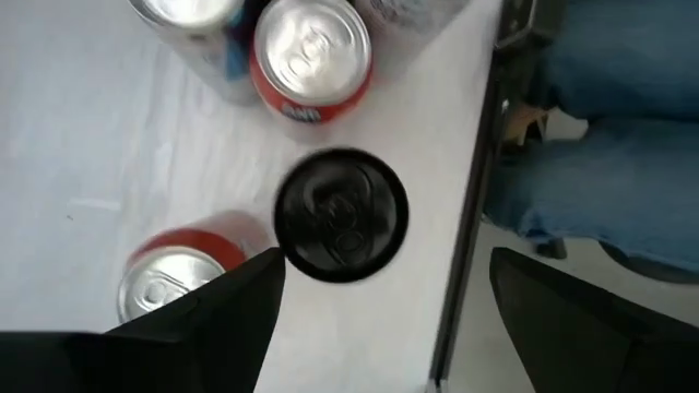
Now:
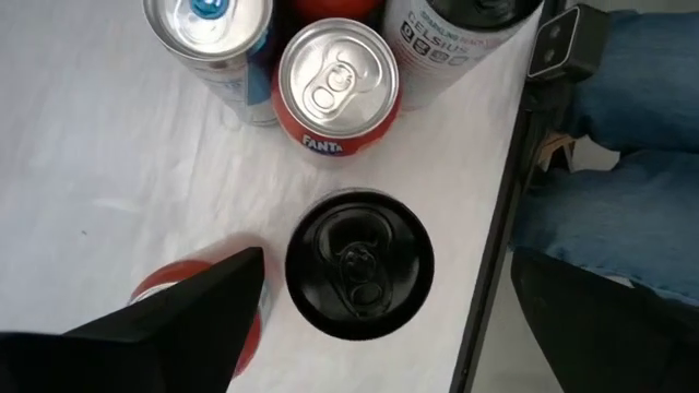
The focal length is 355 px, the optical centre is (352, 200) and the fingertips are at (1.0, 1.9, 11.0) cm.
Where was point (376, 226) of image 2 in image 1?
[355, 179]
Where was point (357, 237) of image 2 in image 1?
[337, 189]
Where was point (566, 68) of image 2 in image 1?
[529, 35]
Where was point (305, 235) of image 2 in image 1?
[288, 190]
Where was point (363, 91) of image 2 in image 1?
[337, 58]
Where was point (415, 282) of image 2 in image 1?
[394, 228]
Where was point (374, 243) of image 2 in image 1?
[354, 195]
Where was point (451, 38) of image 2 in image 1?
[417, 5]
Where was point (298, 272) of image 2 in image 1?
[285, 227]
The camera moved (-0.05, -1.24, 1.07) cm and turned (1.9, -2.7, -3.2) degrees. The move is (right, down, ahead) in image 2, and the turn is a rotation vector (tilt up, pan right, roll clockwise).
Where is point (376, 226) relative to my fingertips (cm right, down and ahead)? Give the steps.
Same point in image 1: (355, 179)
Lens distortion: small
With the camera's turn undone = (355, 179) rotated by (-1.9, 2.7, 3.2) degrees = (373, 191)
Disparity in y = 191 - 226 = -35 px
Pixels from centre = 191 - 200 = -9 px
Depth = (focal length * move down - pixels from centre * move ahead) / disparity = (355 * (-1.24) - (-9) * 1.07) / (-35) = (-440.2 - (-9.63)) / (-35) = -430.57 / (-35) = 12.3 cm
Right of the camera = (x - centre x) * depth / focal length = (376 - 352) * 12.3 / 355 = 0.8 cm
Down from the camera = (y - centre y) * depth / focal length = (226 - 200) * 12.3 / 355 = 0.9 cm
From the fingertips = (right, down, depth) - fingertips = (0.8, 0.9, 12.3) - (1.0, 1.9, 11.0) = (-0.2, -1.0, 1.3) cm
Would closing now pinch that exact spot? no
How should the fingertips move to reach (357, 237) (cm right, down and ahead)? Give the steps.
Same point in image 1: (337, 189)
Lens distortion: small
With the camera's turn undone = (337, 189) rotated by (-1.9, 2.7, 3.2) degrees = (354, 200)
Disparity in y = 200 - 237 = -37 px
Pixels from centre = 200 - 200 = 0 px
Depth = (focal length * move down - pixels from centre * move ahead) / disparity = (355 * (-1.24) - 0 * 1.07) / (-37) = (-440.2 - 0) / (-37) = -440.2 / (-37) = 11.9 cm
Right of the camera = (x - centre x) * depth / focal length = (357 - 352) * 11.9 / 355 = 0.2 cm
Down from the camera = (y - centre y) * depth / focal length = (237 - 200) * 11.9 / 355 = 1.2 cm
From the fingertips = (right, down, depth) - fingertips = (0.2, 1.2, 11.9) - (1.0, 1.9, 11.0) = (-0.8, -0.7, 0.9) cm
Would closing now pinch that exact spot? maybe
